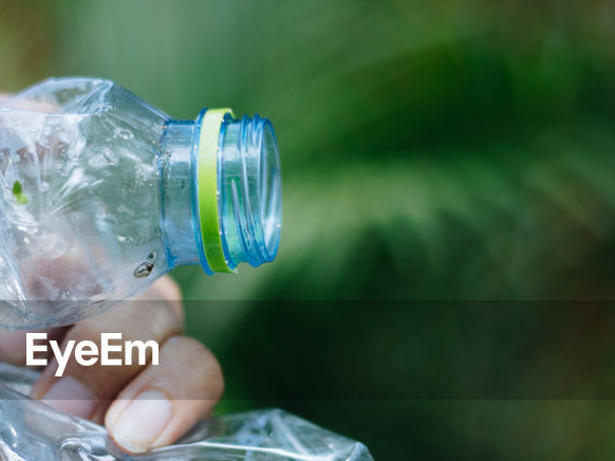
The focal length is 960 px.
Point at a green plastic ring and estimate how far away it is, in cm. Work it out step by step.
Location: (210, 187)
Endpoints: (207, 109), (213, 273)
Span in pixels = sqrt((213 - 207)^2 + (273 - 109)^2) = 164 px
Actual span ≈ 2.8 cm
Distance = focal length * actual span / span in pixels = 960 * 2.8 / 164 = 16.4 cm
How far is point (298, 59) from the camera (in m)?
0.274
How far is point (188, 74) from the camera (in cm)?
27.8
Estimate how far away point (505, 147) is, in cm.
27.1
